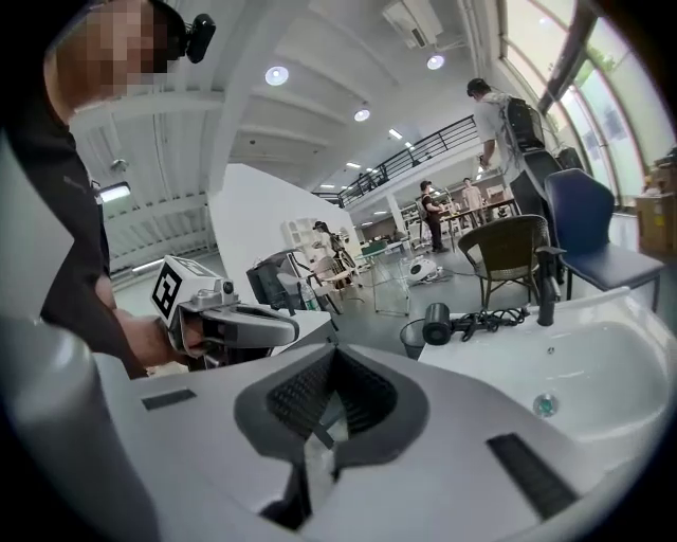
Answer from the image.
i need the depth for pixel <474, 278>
Approx. 1477 millimetres.
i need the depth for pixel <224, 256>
Approx. 2123 millimetres.
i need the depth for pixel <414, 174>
Approx. 4925 millimetres.
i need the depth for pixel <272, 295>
Approx. 2149 millimetres.
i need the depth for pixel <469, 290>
Approx. 1327 millimetres.
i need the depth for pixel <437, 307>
Approx. 393 millimetres.
